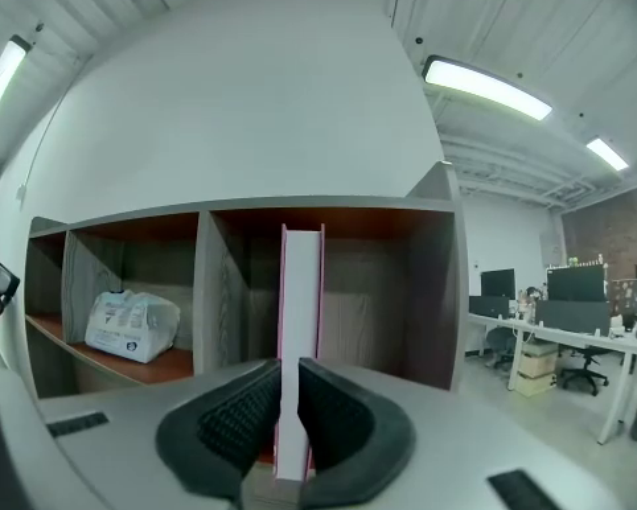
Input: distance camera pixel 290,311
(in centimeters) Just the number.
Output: 14.2
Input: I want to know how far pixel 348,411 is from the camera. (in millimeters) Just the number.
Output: 65
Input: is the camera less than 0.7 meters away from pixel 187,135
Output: Yes
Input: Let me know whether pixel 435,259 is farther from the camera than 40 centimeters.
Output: No
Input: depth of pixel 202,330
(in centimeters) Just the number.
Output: 16.7
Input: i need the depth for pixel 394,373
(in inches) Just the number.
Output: 10.9
